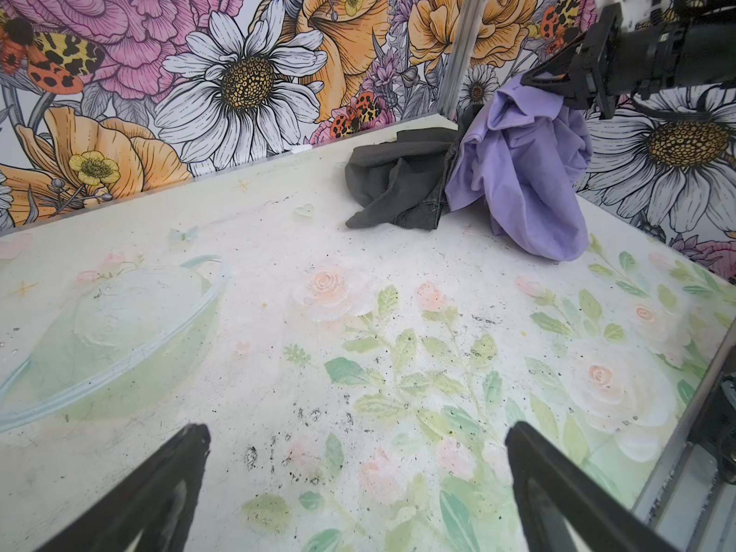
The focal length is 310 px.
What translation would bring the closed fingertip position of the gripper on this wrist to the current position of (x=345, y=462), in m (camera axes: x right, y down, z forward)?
(-0.019, 0.122, 0.213)

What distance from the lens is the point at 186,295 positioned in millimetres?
408

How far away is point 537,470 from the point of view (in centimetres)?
8.6

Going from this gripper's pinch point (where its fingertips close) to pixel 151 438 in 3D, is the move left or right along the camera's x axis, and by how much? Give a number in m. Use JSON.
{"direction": "left", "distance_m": 0.209}

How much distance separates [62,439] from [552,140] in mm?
669

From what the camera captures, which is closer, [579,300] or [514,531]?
[514,531]

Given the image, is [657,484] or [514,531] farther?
[657,484]

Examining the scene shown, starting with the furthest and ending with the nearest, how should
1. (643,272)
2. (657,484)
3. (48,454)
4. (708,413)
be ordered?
(643,272), (708,413), (657,484), (48,454)

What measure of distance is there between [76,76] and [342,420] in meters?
0.561

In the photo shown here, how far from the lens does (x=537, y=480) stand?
3.38 inches

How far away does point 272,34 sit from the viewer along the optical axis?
52.8 centimetres

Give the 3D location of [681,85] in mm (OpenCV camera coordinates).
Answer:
(310, -176, 311)

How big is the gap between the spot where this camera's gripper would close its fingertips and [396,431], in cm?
26.0

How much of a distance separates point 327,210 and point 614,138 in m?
0.605

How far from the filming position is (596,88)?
347 mm

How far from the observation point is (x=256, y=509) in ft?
0.913

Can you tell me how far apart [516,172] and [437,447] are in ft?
1.272

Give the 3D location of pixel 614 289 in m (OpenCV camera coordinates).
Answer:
(0.383, 0.018, 0.495)

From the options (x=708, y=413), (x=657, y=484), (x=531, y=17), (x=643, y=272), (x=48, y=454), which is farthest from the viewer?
(x=531, y=17)

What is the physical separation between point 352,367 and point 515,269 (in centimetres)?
30.4

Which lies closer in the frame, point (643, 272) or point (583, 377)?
point (583, 377)

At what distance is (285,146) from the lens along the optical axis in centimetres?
67.4

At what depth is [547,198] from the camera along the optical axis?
479mm

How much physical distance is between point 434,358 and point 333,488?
0.174 meters

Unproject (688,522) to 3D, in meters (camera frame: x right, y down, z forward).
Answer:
(0.306, 0.220, 0.314)

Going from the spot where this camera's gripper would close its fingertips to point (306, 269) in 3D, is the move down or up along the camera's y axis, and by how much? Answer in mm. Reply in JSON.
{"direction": "up", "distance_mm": 58}

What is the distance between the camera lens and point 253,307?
405 mm
